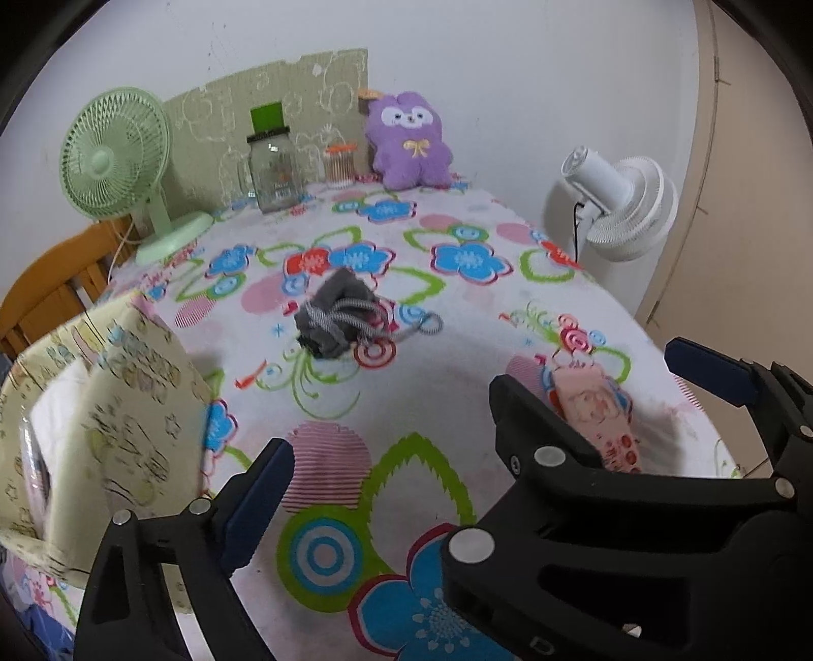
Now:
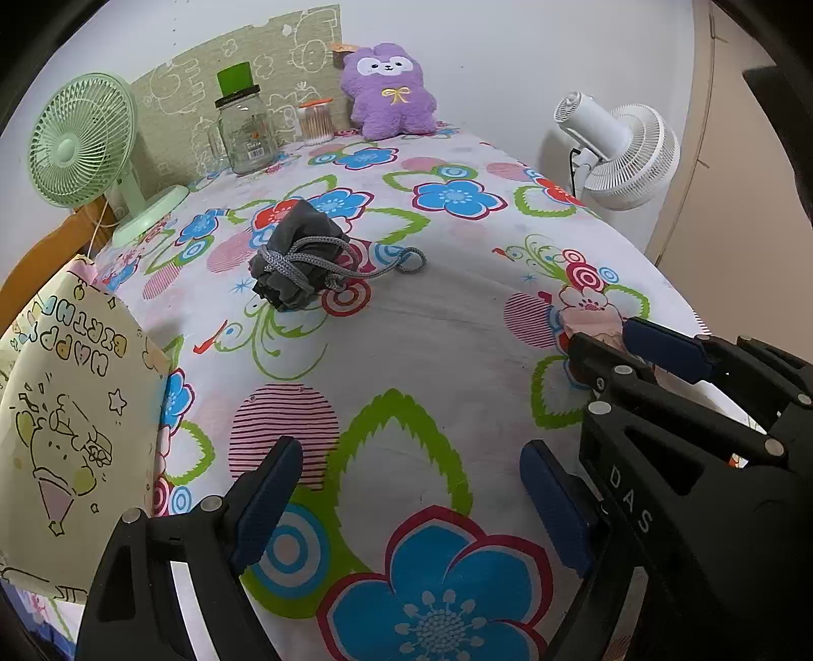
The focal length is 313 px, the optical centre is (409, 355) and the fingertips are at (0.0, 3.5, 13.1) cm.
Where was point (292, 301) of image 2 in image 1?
[330, 352]
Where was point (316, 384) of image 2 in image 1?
[351, 425]
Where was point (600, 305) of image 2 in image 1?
[587, 365]
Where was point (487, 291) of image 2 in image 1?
[493, 352]
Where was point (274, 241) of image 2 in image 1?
[317, 298]
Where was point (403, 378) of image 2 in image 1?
[423, 424]
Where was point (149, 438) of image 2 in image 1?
[195, 459]
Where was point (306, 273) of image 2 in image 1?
[343, 330]
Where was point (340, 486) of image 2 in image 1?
[372, 507]
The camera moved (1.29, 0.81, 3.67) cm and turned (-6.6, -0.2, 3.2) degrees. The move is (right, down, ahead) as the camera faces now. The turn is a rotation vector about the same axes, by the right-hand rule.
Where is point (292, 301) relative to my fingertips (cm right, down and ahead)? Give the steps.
Match in image 1: (330, 352)
Lens distortion: too large to triangulate
Depth ≈ 16.4 cm
Right of the camera ≈ -6.5 cm
Down from the camera ≈ -3.0 cm
Offset = (right, down, depth) − fingertips = (-6.5, -3.0, 16.4) − (0.0, 3.5, 13.1) = (-6.5, -6.5, 3.3) cm
Between the fingers? no
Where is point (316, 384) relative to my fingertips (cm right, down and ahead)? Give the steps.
Match in image 1: (351, 425)
Lens distortion: small
Without the rotation = (351, 425) rotated by (6.6, 0.2, -3.2) degrees = (356, 391)
Disparity in x = 356 − 316 = 40 px
Pixels from centre = 356 − 409 = -53 px
Depth = (focal length × move right − pixels from centre × move ahead) / disparity = (313 × 1.29 − (-53) × 3.67) / 40 = (403.77 − (-194.51)) / 40 = 598.28 / 40 = 15.0 cm
Right of the camera = (x − centre x) × depth / focal length = (316 − 409) × 15.0 / 313 = -4.5 cm
Down from the camera = (y − centre y) × depth / focal length = (384 − 355) × 15.0 / 313 = 1.4 cm
Offset = (right, down, depth) − fingertips = (-4.5, 1.4, 15.0) − (0.0, 3.5, 13.1) = (-4.5, -2.1, 1.9) cm
Between the fingers? no
